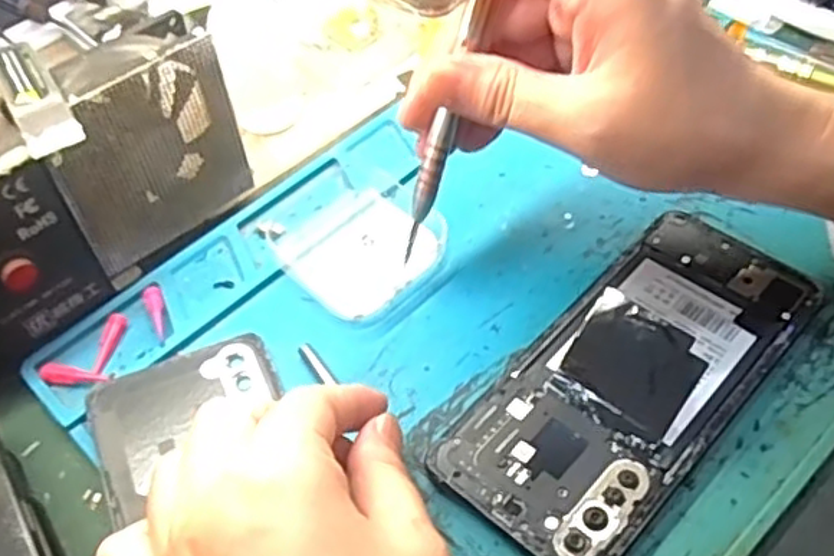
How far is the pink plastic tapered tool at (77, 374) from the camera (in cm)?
31.8
